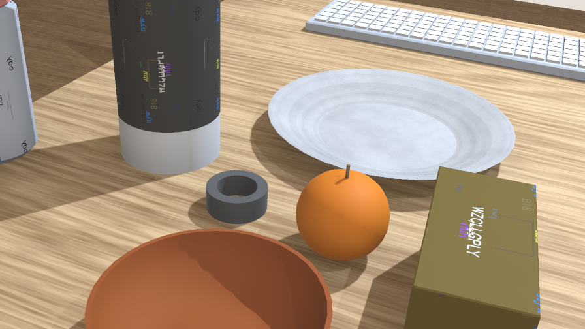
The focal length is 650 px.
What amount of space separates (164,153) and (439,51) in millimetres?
438

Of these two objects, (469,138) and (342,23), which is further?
(342,23)

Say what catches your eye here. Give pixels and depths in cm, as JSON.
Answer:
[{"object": "box", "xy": [477, 256], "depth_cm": 36.1}, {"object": "plate", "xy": [390, 123], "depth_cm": 64.9}, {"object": "keyboard", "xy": [454, 38], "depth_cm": 84.8}]

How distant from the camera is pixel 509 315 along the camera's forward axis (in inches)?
12.88

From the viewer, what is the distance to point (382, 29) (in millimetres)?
861

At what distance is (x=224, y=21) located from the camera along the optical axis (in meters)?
0.906

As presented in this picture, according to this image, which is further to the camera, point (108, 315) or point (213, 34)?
point (213, 34)

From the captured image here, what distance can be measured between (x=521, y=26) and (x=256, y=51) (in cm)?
42.0

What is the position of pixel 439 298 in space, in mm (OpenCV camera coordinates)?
(76, 69, 335)

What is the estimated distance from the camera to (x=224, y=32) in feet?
2.842

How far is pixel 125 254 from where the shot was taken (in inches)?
15.61

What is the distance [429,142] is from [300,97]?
13.9 cm

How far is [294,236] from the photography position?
0.485 meters

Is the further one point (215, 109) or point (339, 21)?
point (339, 21)

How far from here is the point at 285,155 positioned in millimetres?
591

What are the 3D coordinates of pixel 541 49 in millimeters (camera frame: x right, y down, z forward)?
(318, -147, 830)

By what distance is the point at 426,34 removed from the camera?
2.797 feet

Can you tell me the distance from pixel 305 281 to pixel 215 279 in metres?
0.062
